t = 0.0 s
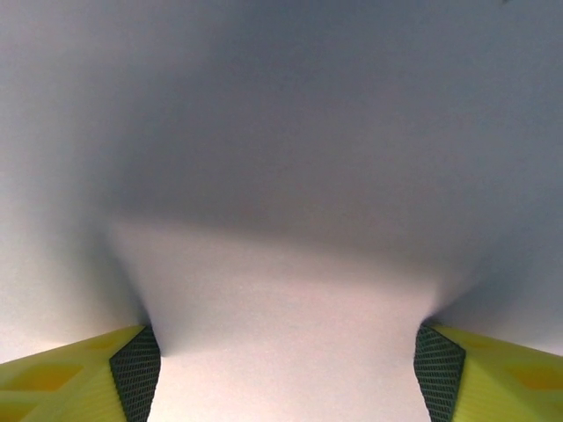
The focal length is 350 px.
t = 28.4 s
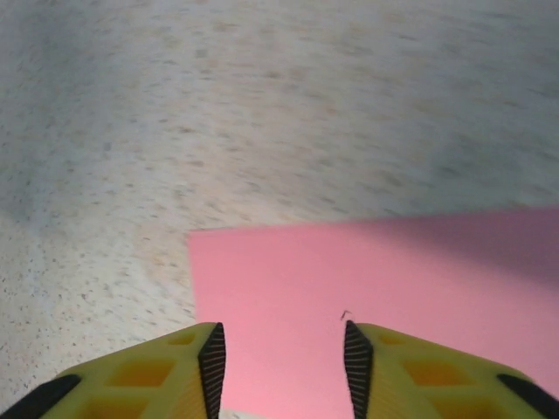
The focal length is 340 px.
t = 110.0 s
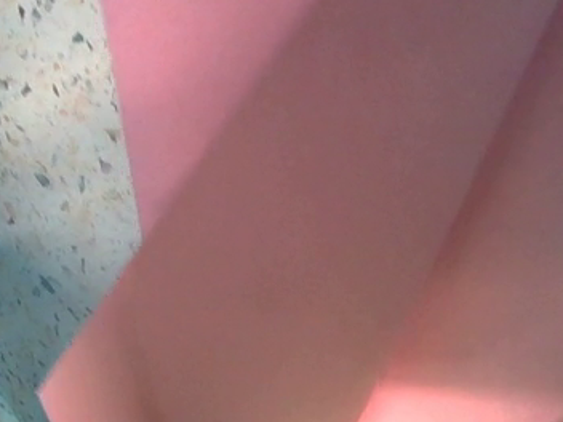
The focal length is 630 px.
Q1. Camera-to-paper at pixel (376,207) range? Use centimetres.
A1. 8.2

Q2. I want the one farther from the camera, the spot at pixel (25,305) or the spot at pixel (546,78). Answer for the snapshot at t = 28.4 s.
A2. spot at pixel (25,305)

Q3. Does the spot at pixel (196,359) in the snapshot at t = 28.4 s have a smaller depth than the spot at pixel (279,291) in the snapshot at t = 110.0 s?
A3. Yes.

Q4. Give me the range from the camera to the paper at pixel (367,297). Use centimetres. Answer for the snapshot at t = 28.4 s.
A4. 14.2

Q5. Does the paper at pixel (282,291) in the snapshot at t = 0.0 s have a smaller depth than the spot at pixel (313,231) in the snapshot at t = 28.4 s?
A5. Yes.

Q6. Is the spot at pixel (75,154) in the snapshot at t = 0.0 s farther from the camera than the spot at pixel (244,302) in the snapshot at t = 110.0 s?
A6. No.

